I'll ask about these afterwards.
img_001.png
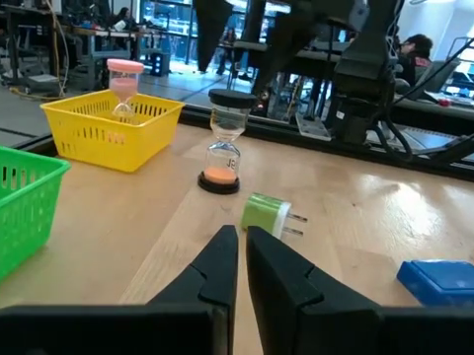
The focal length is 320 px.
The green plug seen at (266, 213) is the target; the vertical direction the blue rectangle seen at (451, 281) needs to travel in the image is up.
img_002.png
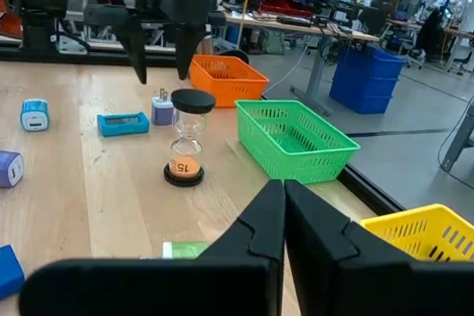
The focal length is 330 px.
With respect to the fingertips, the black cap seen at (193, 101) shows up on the left side of the frame.
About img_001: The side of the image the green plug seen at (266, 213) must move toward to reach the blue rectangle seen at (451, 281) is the right.
